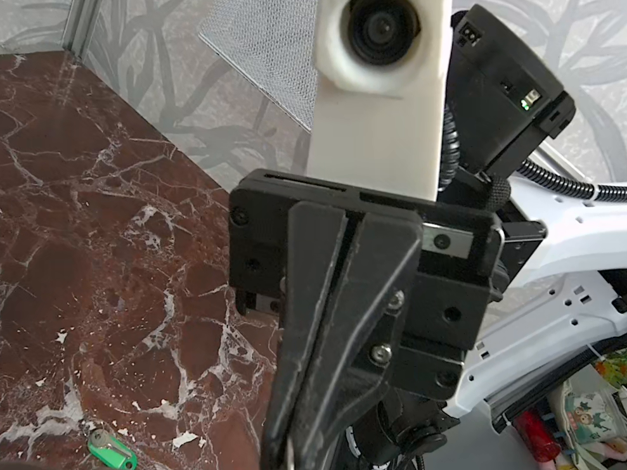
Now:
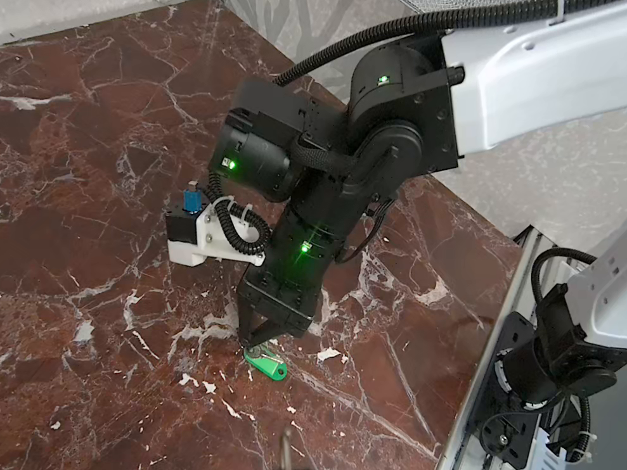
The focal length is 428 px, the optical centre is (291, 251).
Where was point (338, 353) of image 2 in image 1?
[195, 437]
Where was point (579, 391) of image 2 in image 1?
[419, 454]
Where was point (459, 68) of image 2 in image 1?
moved
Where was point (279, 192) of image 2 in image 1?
moved
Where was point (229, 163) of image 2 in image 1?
moved
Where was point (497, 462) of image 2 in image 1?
out of view
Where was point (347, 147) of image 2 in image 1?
moved
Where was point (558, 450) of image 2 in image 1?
out of view
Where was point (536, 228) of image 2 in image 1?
hidden
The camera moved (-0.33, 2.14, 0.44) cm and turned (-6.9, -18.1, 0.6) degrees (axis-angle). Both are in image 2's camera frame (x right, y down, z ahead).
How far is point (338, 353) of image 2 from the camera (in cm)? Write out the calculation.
Match in image 1: (195, 437)
Lens distortion: small, but non-square pixels can throw off triangulation
Estimated depth ≈ 47.0 cm
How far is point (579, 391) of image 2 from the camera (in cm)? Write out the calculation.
Match in image 1: (419, 454)
Lens distortion: small, but non-square pixels can throw off triangulation
Estimated depth ≈ 43.6 cm
